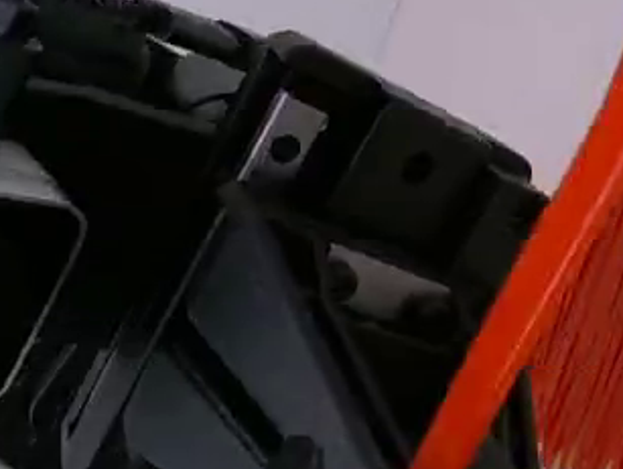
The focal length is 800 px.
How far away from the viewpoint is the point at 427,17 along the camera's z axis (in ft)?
2.69

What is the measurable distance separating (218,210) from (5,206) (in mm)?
34

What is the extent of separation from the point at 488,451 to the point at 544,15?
0.61 meters

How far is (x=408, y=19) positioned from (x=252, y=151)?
75.0cm

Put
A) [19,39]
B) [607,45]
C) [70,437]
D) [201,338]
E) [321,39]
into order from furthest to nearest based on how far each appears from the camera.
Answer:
[321,39], [607,45], [70,437], [201,338], [19,39]

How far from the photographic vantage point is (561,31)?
60.8 cm

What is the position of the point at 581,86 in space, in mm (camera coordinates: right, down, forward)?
(200, -110, 570)

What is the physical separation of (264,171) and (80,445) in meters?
0.06

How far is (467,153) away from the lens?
157 mm

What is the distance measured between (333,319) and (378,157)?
1.53 inches

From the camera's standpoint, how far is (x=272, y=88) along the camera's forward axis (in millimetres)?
148

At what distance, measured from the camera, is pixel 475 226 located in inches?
6.20

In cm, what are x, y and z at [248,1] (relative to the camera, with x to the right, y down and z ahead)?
(-6.5, -24.7, 83.6)

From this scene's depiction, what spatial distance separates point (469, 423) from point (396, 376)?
0.06 meters

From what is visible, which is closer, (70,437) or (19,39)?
(19,39)

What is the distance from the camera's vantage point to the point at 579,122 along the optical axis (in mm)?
561

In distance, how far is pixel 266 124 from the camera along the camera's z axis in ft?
0.49

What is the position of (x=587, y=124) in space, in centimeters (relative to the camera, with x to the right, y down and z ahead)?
(19.8, -7.8, 55.2)

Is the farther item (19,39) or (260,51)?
(260,51)

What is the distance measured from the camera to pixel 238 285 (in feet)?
0.43

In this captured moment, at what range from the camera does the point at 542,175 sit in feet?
1.91

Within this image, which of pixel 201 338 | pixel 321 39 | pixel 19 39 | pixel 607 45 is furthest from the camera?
pixel 321 39
